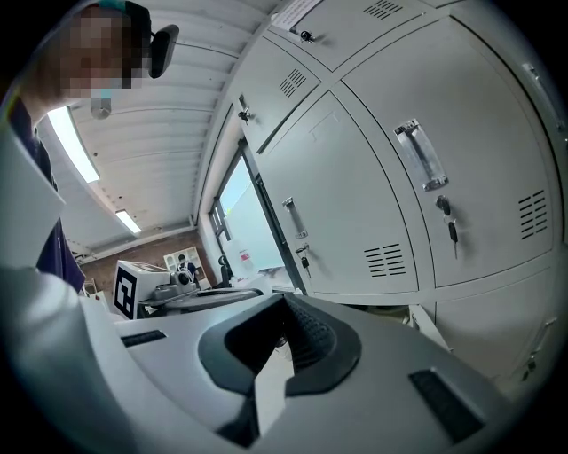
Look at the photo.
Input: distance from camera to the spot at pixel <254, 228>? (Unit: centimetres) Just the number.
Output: 196.9
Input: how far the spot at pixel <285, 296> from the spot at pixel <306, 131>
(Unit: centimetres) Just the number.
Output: 30.5
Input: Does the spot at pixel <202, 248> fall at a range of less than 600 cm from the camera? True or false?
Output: true
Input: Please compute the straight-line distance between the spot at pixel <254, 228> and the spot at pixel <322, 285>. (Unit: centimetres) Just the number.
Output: 173.9
